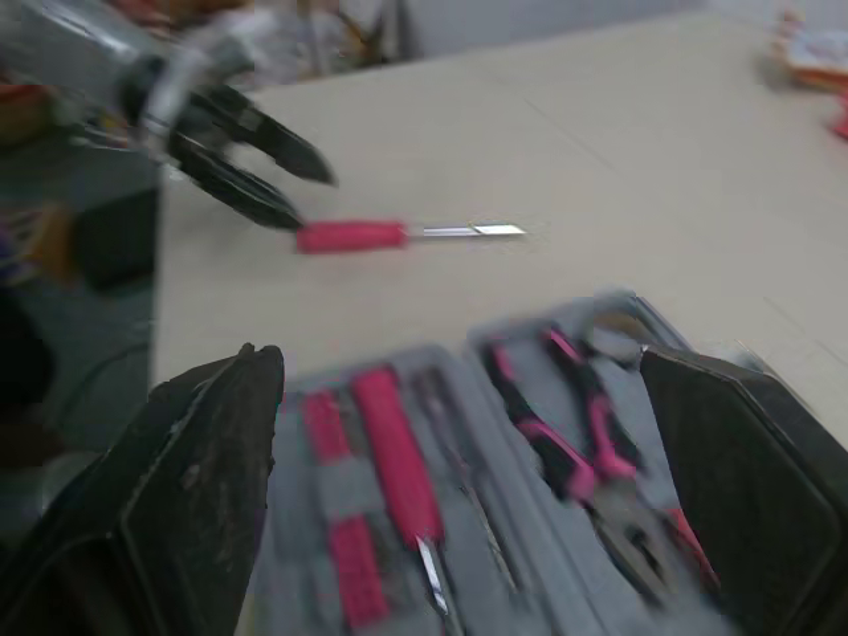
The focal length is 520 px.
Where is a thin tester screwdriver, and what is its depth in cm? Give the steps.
Pixel: (402, 471)
Endpoints: (388, 511), (435, 497)
Size in the image = √((435 − 388)² + (511 − 497)²) = 49 px
True size ≈ 2.2 cm
Depth = focal length × true size ÷ size in the image = 520 × 2.2 ÷ 49 = 23.3 cm
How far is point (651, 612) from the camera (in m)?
0.21
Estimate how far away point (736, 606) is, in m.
0.07
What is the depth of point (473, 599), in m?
0.21
